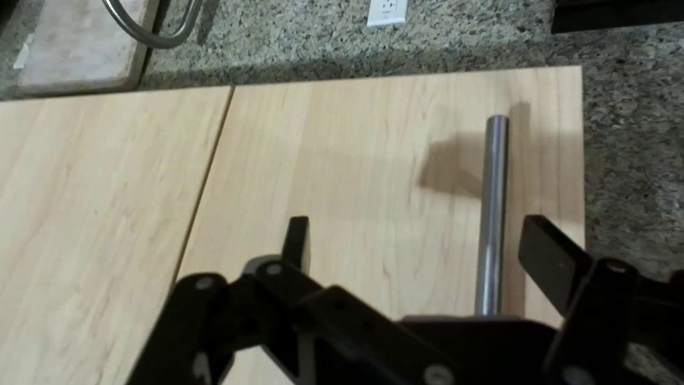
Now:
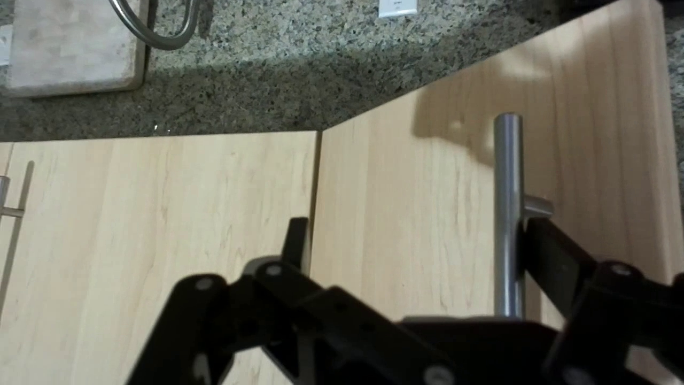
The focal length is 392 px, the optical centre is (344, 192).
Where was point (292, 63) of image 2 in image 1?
[278, 69]
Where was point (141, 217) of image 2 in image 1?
[46, 174]
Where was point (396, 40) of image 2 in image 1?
[382, 48]
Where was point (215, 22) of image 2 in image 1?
[213, 30]
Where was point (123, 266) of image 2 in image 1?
[16, 224]
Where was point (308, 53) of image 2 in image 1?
[294, 59]
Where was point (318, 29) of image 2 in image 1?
[307, 37]
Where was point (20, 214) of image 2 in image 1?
out of view
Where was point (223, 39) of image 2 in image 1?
[218, 46]
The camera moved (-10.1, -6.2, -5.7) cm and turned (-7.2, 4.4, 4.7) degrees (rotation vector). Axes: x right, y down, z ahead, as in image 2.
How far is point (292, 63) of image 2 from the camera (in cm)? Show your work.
Same point in image 1: (278, 69)
Lens distortion: small
Without the rotation = (278, 69) rotated by (7.2, -4.4, -4.7) degrees = (230, 17)
Disparity in x = 230 - 292 = -62 px
Pixels from centre = 230 - 344 = -114 px
Depth = (focal length * move right - pixels from centre * move ahead) / disparity = (392 * (-10.1) - (-114) * (-5.7)) / (-62) = (-3959.2 - 649.8) / (-62) = -4609 / (-62) = 74.3 cm
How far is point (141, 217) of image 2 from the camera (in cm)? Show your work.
Same point in image 1: (46, 174)
Lens distortion: small
Without the rotation = (46, 174) rotated by (7.2, -4.4, -4.7) degrees = (-11, 149)
Disparity in x = -11 - 141 = -152 px
Pixels from centre = -11 - 344 = -355 px
Depth = (focal length * move right - pixels from centre * move ahead) / disparity = (392 * (-10.1) - (-355) * (-5.7)) / (-152) = (-3959.2 - 2023.5) / (-152) = -5982.7 / (-152) = 39.4 cm
